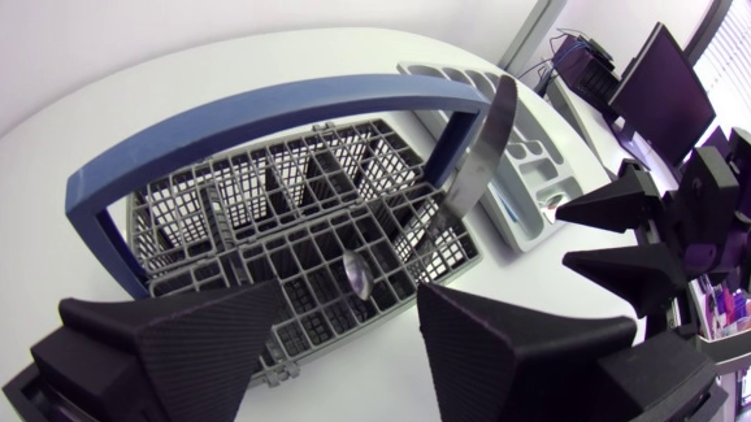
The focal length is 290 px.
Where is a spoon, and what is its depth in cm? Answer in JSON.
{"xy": [355, 275], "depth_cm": 15.2}
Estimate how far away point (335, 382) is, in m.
0.235
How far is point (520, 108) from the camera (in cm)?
54.2
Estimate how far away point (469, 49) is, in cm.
96.9
